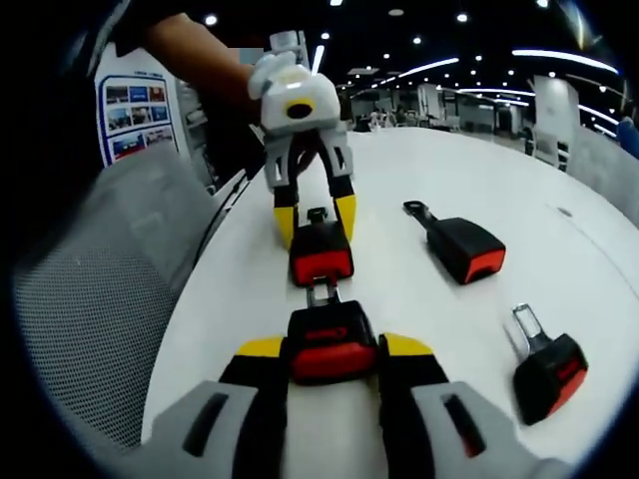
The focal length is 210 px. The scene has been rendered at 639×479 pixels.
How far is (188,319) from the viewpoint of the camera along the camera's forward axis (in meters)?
0.153

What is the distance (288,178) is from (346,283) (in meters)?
0.120

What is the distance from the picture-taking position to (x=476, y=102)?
140.07 inches

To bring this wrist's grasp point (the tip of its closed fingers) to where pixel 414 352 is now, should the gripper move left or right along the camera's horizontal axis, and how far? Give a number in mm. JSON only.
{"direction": "right", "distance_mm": 36}

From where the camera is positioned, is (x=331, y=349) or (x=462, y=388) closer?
(x=462, y=388)

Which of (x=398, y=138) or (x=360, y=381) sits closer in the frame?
(x=360, y=381)

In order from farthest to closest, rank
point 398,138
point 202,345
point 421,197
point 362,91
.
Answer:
point 362,91
point 398,138
point 421,197
point 202,345

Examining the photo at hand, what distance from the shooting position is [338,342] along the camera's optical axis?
10.1 centimetres

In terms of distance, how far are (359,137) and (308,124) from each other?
0.989 metres

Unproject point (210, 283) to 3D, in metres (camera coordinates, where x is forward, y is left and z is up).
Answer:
(0.193, 0.122, -0.042)

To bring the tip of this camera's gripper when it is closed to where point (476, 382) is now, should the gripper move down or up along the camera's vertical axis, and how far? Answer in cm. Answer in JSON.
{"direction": "down", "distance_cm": 2.0}

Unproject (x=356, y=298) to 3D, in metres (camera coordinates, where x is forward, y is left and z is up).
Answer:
(0.155, -0.023, -0.042)

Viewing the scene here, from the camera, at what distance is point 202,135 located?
186.4 centimetres

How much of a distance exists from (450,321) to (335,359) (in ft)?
0.278

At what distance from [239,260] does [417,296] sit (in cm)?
18.4

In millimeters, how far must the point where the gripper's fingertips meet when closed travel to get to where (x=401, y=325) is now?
47

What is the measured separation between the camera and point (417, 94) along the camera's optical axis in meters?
4.442

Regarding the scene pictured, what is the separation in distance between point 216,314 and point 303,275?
3.38 inches

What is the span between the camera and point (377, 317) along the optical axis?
0.137 meters

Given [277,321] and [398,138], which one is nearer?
[277,321]

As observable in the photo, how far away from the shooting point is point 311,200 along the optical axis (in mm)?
333

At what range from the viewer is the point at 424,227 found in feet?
0.715

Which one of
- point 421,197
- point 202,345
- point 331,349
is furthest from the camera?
point 421,197

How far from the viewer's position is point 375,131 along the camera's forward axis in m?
1.165

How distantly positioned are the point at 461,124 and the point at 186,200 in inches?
245.27

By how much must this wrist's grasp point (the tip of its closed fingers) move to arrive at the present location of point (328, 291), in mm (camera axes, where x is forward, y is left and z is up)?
(37, 2, 24)

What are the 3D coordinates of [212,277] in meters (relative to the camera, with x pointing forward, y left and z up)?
(0.201, 0.123, -0.037)
